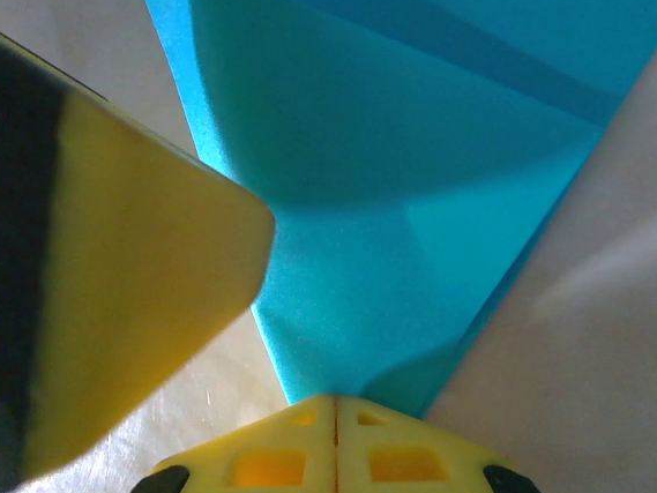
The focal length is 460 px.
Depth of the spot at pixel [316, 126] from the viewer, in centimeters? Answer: I'd say 8.3 centimeters.
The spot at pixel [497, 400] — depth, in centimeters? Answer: The camera is 8.1 centimeters from the spot at pixel [497, 400].
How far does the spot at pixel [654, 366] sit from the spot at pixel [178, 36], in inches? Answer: It comes to 4.2 inches.
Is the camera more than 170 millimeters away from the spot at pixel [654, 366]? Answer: No.
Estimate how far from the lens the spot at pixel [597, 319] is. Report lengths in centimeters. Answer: 7.2 centimeters, roughly.
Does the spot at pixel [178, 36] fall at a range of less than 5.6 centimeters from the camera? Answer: No.
